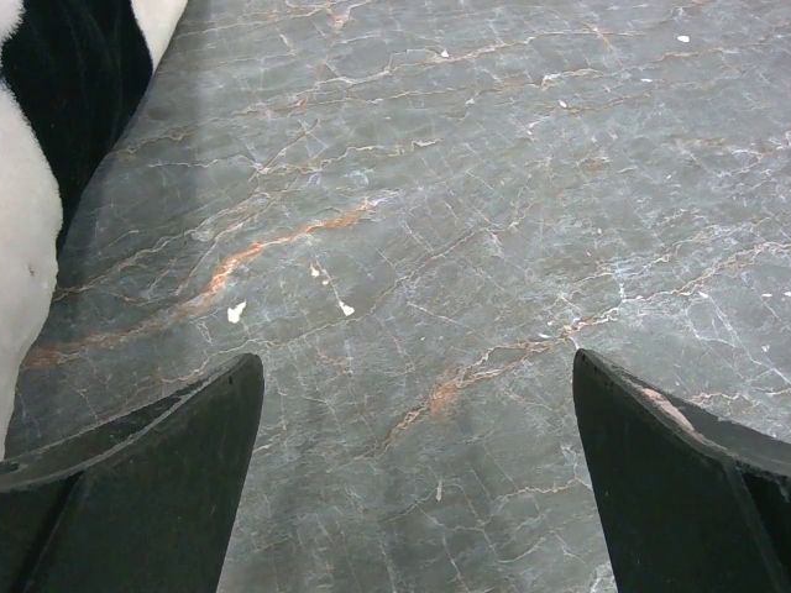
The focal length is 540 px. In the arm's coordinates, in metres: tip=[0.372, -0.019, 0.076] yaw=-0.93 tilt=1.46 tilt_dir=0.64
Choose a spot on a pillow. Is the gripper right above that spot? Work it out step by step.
Pillow: at (20, 73)
Where the gripper would land: (416, 440)
Gap right in the image ~ -0.113 m
Gap up in the image ~ 0.071 m
Image right, in the arm's axes = (cos(yaw), sin(yaw)) = (cos(-0.93), sin(-0.93)) = (0.598, -0.802)
Image up, in the arm's axes = (-sin(yaw), cos(yaw)) = (0.802, 0.598)
Move = gap right * image right + gap up * image up = -0.113 * (0.598, -0.802) + 0.071 * (0.802, 0.598) = (-0.011, 0.133) m
Target = tip + move = (0.372, -0.019) + (-0.011, 0.133) = (0.361, 0.114) m
Length of the move = sqrt((-0.011)**2 + 0.133**2) = 0.133 m
Lined up (within 0.02 m)? 0.133 >= 0.02, so no
